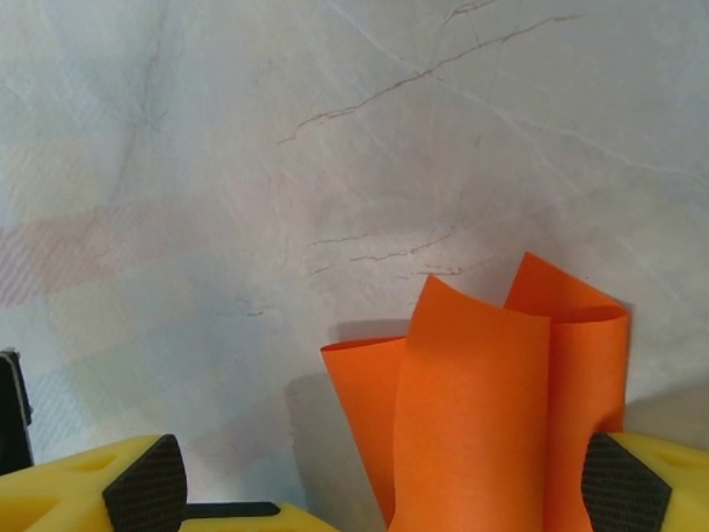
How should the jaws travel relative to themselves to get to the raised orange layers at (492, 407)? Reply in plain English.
For the tool tip to get to the raised orange layers at (492, 407), move it 16 millimeters to the right, 15 millimeters up and 4 millimeters back.
